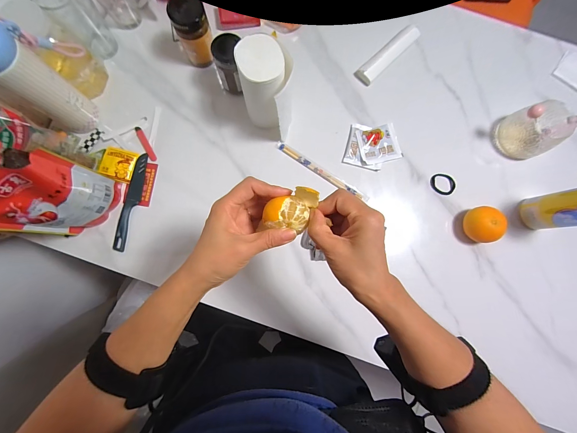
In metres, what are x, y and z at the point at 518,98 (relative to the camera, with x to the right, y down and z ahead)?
(0.511, -0.261, 0.581)

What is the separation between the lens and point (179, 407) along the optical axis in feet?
1.108

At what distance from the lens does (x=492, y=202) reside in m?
0.553

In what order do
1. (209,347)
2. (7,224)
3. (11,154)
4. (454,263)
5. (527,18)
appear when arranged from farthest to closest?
(527,18), (454,263), (209,347), (7,224), (11,154)

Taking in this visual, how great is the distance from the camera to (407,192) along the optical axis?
1.781 feet

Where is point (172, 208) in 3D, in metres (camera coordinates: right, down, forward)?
(-0.234, -0.016, 0.529)

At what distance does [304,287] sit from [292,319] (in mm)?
64

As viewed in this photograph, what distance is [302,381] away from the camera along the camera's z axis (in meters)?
0.337

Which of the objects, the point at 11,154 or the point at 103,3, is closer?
the point at 11,154

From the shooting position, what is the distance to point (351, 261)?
9.61 inches

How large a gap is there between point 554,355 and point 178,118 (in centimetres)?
88.4

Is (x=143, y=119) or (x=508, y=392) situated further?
(x=143, y=119)

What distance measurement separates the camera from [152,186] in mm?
529

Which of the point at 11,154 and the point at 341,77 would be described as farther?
the point at 341,77

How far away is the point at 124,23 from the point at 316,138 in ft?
1.583

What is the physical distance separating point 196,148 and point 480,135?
23.82 inches

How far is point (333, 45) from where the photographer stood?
0.590 m

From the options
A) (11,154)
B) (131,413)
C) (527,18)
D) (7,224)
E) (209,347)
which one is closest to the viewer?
(131,413)

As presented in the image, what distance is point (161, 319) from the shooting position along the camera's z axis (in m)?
0.240

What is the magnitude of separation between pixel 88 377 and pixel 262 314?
0.309 metres

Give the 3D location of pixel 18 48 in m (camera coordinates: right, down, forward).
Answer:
(-0.383, -0.239, 0.372)

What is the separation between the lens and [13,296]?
59.4cm

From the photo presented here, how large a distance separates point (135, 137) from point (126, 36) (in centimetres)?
23.6
